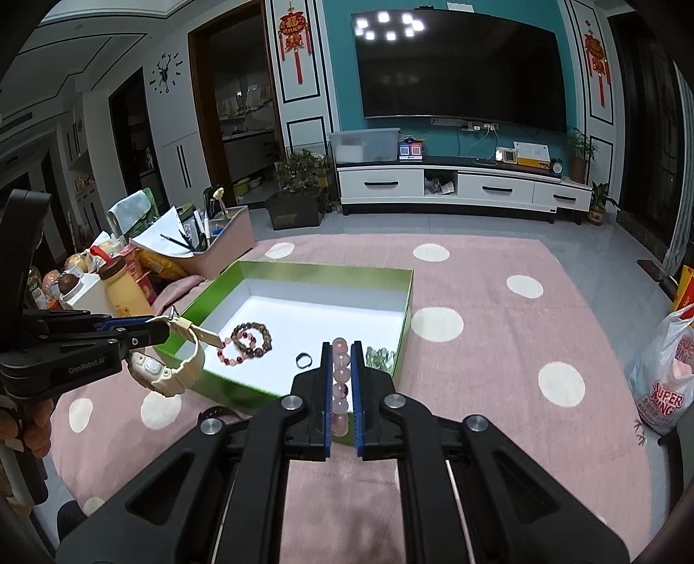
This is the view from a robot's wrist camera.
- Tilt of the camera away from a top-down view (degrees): 56°
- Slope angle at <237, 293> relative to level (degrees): 89°
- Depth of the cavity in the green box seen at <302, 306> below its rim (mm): 69 mm
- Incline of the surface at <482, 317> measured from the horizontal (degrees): 0°
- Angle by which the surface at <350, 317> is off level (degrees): 2°
